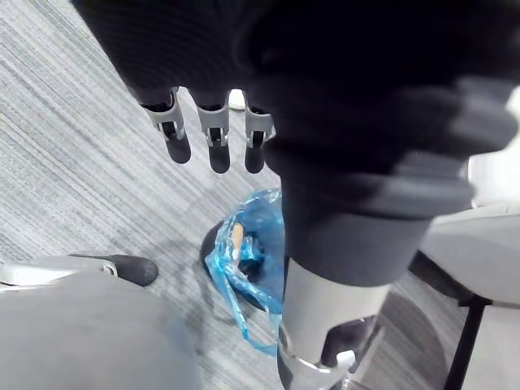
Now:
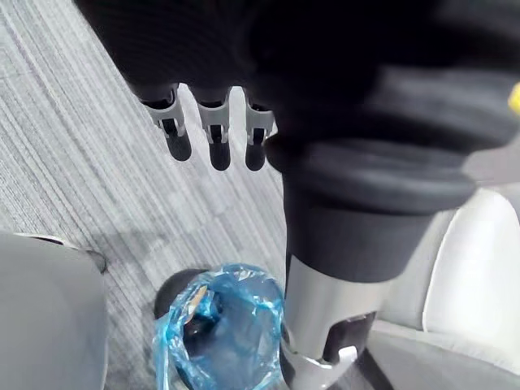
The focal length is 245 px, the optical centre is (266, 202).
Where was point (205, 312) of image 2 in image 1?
[249, 257]
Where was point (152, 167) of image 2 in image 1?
[156, 139]
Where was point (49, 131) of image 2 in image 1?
[52, 129]
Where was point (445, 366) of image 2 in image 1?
[498, 244]
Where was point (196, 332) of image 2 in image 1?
[247, 277]
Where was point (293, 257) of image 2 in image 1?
on the gripper
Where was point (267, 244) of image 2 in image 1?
hidden
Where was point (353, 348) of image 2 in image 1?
on the gripper
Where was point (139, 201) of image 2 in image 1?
[155, 173]
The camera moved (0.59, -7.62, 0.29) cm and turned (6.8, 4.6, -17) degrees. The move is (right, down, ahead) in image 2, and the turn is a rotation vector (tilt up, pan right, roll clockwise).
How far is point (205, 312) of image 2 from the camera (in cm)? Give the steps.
Same point in image 1: (249, 257)
Lens distortion: small
With the camera's turn undone = (249, 257) rotated by (-6.8, -4.6, 17) degrees = (208, 278)
Parallax in y = 278 - 312 = -34 px
Pixels from centre = 278 - 202 = 76 px
Depth = (focal length * move down - pixels from centre * move ahead) / parallax = (245 * (-7.62) - 76 * 0.29) / (-34) = (-1866.9 - 22.04) / (-34) = -1888.94 / (-34) = 55.6 cm
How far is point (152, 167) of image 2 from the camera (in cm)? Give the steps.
Same point in image 1: (156, 139)
Lens distortion: small
With the camera's turn undone = (156, 139) rotated by (-6.8, -4.6, 17) degrees = (155, 135)
Parallax in y = 135 - 167 = -32 px
Pixels from centre = 135 - 202 = -67 px
Depth = (focal length * move down - pixels from centre * move ahead) / parallax = (245 * (-7.62) - (-67) * 0.29) / (-32) = (-1866.9 - (-19.43)) / (-32) = -1847.47 / (-32) = 57.7 cm
